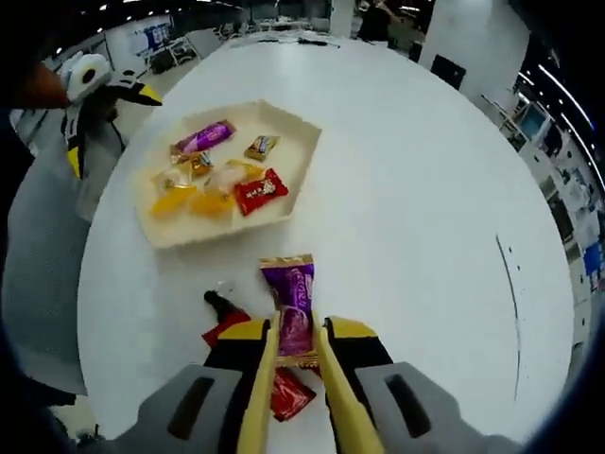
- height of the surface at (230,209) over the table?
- Around 2.1 centimetres.
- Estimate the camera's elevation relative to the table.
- Around 15.5 centimetres.
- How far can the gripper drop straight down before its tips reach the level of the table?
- Around 1.7 centimetres.
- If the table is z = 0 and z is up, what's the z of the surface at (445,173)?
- Around 0.0 centimetres.
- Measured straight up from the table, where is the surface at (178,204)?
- Around 1.8 centimetres.
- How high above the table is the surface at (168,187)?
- Around 2.5 centimetres.
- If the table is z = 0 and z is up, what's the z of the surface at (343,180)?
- Around 0.0 centimetres.
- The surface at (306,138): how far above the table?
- Around 2.0 centimetres.
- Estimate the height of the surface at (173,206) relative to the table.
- Around 1.8 centimetres.
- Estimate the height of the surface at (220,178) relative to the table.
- Around 2.7 centimetres.
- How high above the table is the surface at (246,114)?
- Around 1.7 centimetres.
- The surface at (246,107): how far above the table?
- Around 2.6 centimetres.
